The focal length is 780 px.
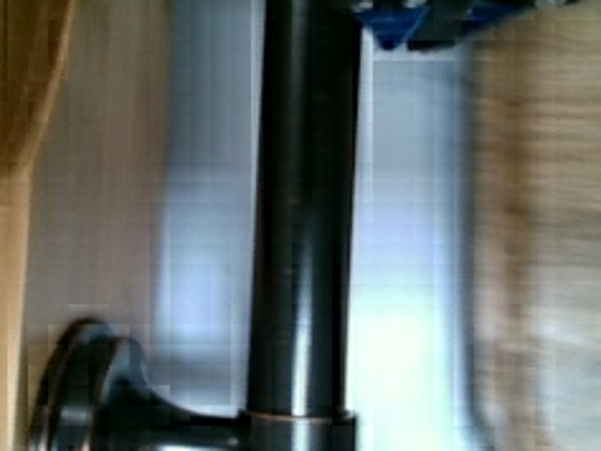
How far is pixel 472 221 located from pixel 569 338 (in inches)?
1.71

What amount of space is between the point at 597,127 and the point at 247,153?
105mm

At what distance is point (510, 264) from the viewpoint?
0.773 ft

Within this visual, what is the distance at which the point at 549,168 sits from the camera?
0.24 meters

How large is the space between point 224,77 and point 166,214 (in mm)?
48

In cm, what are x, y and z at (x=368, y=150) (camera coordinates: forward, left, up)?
(24.5, -2.1, 2.3)

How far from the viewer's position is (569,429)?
23.1 cm

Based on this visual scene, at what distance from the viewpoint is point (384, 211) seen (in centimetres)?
24.3

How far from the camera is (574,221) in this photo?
0.772ft

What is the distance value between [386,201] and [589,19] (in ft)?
0.26

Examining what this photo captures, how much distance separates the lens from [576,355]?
233mm

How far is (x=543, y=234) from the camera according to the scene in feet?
0.77

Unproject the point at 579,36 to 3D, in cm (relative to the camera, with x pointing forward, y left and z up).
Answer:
(23.9, -8.3, 5.6)

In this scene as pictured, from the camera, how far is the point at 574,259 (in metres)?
0.23

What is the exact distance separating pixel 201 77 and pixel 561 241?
12.1 centimetres

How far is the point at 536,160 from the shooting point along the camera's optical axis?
0.779 ft

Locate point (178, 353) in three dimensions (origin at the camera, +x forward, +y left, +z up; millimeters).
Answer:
(243, 38, -40)

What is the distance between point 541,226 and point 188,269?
0.11 m
